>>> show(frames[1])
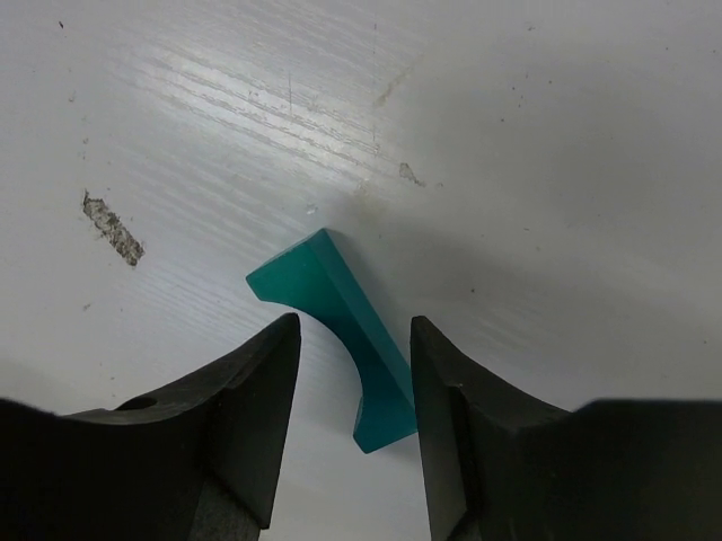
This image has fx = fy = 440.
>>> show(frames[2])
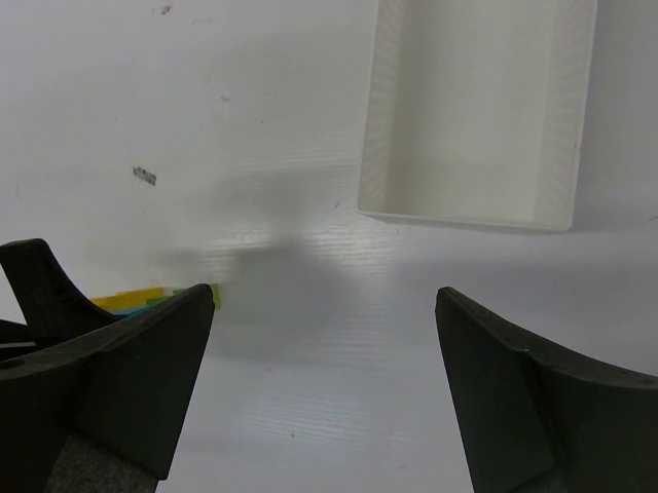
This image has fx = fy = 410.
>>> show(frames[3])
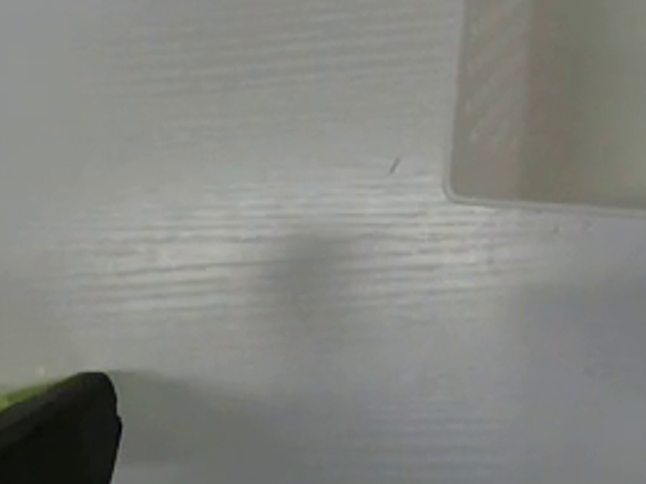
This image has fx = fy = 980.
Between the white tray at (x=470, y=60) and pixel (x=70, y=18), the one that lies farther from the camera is pixel (x=70, y=18).
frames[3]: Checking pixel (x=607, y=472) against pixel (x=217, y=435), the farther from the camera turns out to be pixel (x=217, y=435).
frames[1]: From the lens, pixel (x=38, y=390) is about 19.2 cm away.
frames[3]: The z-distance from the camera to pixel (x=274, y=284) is 34.1 cm.
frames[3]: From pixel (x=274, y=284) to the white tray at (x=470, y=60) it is 10.1 cm.
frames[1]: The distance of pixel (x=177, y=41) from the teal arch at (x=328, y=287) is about 9.7 cm.
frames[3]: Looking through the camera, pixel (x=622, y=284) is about 30.0 cm away.
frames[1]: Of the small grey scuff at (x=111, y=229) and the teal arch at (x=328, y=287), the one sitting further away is the small grey scuff.
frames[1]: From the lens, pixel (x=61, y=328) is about 18.2 cm away.
